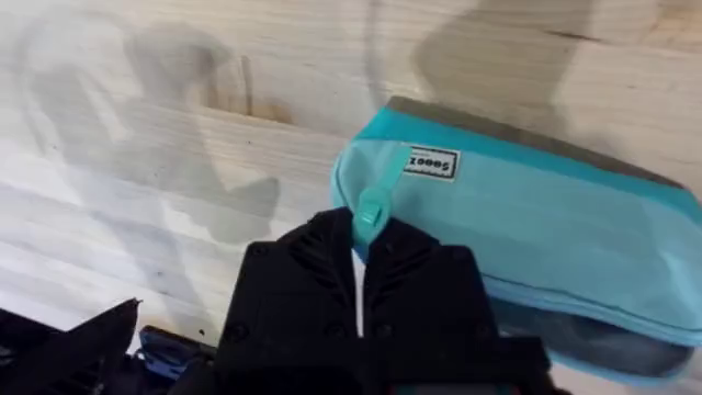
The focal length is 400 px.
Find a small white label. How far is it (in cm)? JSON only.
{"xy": [432, 162], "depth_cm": 21.3}
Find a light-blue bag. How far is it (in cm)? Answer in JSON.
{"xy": [581, 232], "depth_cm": 20.5}
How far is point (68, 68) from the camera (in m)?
0.347
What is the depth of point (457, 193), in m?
0.209
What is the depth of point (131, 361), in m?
0.517
